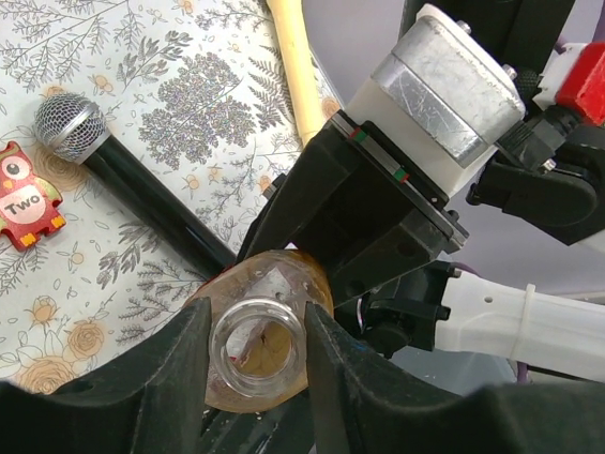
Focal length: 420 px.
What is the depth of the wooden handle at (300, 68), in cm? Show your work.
Real size ≈ 3.3 cm
Edge pixels: (286, 72), (313, 66)
Size in the image = √((313 − 286)² + (72 − 66)²) = 28 px
Depth = focal length × real size ÷ size in the image = 420 × 3.3 ÷ 28 = 49.5 cm
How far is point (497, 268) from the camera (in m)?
0.676
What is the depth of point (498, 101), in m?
0.121
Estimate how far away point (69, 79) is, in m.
0.351
